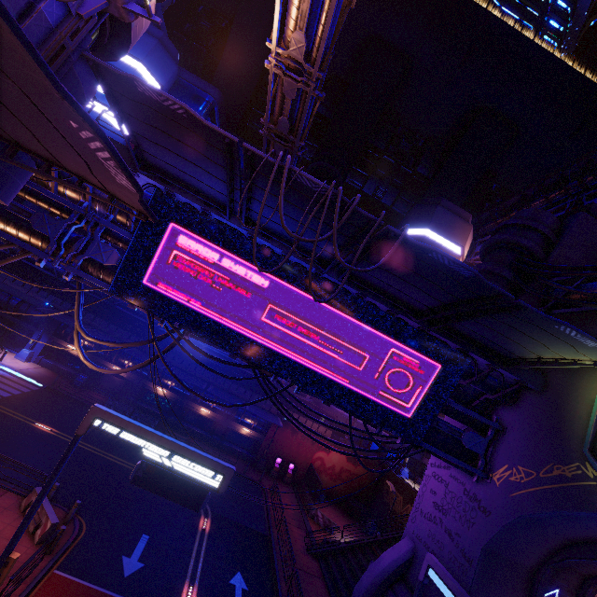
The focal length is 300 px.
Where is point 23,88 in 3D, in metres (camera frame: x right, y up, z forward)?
(-2.82, 2.16, 3.06)

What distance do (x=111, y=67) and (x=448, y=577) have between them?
60.9 ft

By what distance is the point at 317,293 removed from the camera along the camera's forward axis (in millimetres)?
11719

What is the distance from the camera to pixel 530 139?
59094 mm

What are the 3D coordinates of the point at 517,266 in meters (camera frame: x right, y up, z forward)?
(11.24, 1.65, 15.34)

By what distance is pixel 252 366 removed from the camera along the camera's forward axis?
1239 cm

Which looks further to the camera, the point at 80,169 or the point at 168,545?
the point at 168,545

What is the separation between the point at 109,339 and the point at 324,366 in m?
26.0

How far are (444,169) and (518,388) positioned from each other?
62396 millimetres

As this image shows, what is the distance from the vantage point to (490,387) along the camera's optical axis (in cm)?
1366

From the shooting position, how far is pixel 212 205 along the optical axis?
448 inches

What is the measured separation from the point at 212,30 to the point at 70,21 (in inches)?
3050

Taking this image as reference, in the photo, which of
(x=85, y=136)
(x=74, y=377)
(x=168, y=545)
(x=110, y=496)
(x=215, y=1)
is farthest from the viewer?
(x=215, y=1)

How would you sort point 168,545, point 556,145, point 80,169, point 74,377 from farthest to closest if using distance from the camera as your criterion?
point 556,145 → point 74,377 → point 168,545 → point 80,169

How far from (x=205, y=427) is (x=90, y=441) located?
12477 millimetres

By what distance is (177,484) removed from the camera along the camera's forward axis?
10.1 m

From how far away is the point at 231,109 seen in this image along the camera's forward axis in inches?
2419

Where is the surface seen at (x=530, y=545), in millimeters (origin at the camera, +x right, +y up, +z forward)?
(9264, -9861, 11930)

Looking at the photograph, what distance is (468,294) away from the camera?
9.25 metres

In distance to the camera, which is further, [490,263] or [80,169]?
[490,263]

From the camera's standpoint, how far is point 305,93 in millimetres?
15695

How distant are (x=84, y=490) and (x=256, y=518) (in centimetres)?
1228

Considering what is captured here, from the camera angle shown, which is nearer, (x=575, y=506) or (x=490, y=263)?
(x=575, y=506)
